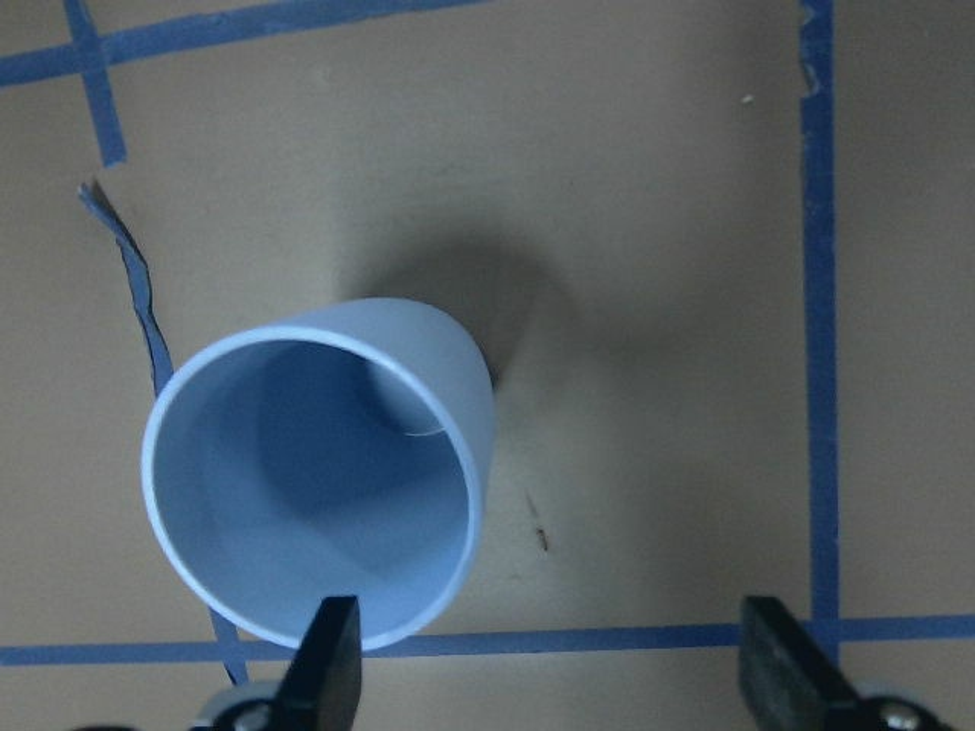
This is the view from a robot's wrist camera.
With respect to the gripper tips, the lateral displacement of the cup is 6.9cm to the left.
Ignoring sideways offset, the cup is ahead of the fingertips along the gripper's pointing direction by 6.9cm.
